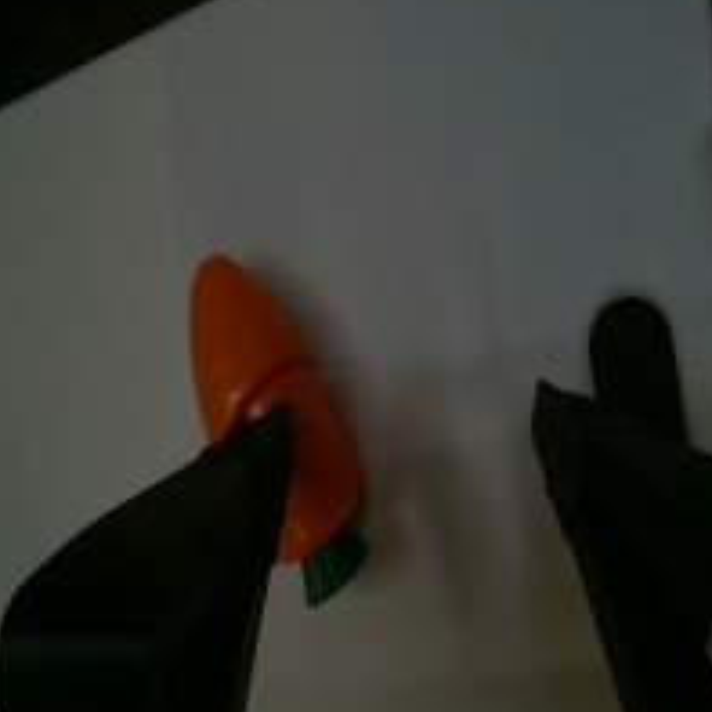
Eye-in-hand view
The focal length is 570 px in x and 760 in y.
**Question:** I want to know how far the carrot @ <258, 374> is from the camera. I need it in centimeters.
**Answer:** 15.8 cm

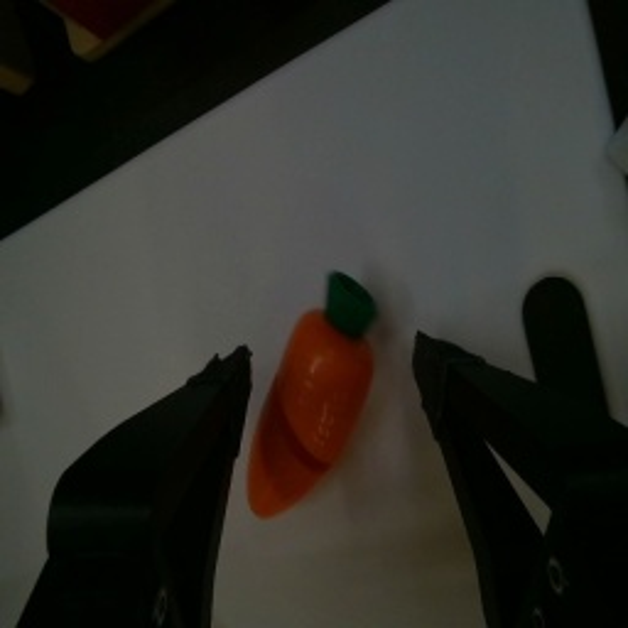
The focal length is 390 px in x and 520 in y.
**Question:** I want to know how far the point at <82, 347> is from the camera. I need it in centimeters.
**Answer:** 20.5 cm

